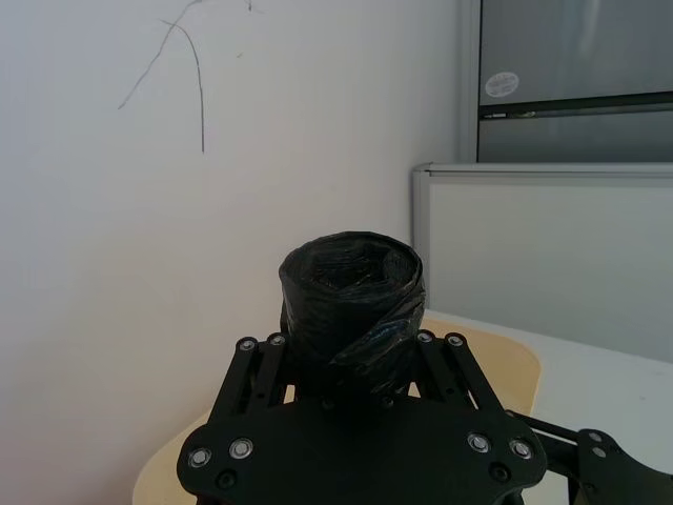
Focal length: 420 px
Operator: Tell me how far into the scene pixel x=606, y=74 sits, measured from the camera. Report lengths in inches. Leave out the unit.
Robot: 40
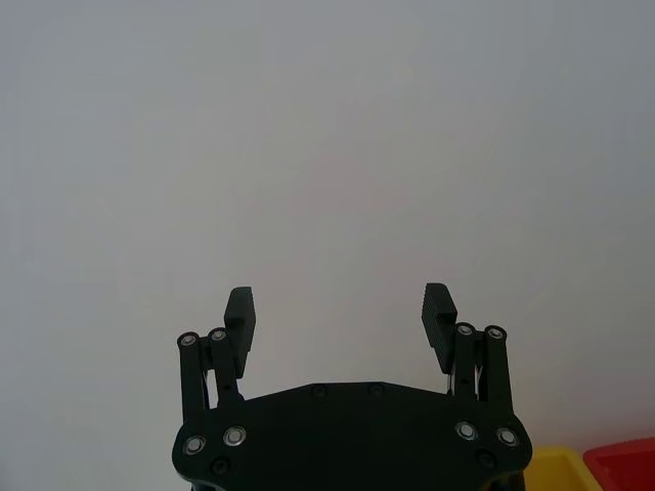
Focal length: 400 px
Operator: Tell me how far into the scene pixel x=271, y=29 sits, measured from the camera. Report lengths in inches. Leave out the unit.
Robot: 13
